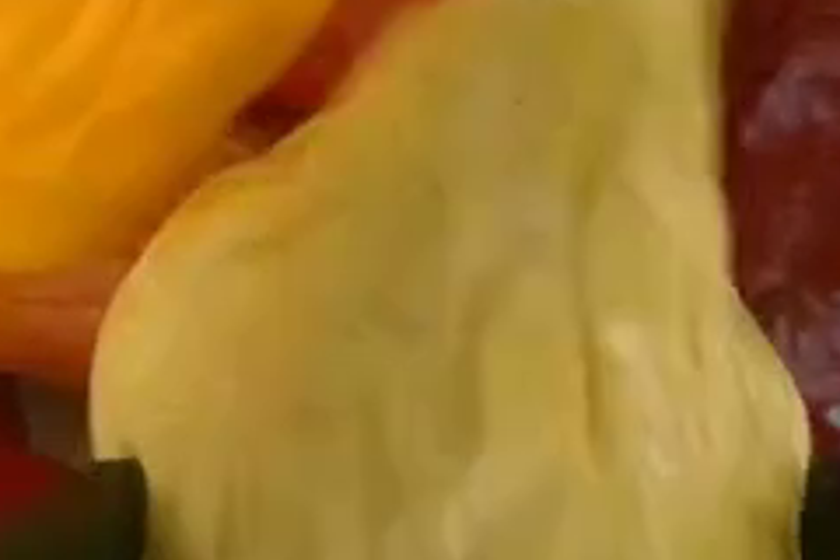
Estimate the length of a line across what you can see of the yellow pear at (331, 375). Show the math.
Physical span ≈ 6.5 cm
Edges: (87, 408), (753, 319)
Span in pixels = √((753 − 87)² + (408 − 319)²) = 672 px
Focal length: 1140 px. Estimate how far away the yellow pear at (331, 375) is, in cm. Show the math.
Depth = focal length × physical span ÷ span in pixels = 1140 × 6.5 ÷ 672 = 11.0 cm
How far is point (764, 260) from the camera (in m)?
0.140
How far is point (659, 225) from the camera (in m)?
0.107
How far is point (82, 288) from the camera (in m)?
0.144
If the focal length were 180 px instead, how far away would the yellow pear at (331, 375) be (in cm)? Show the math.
Depth = focal length × physical span ÷ span in pixels = 180 × 6.5 ÷ 672 = 1.7 cm
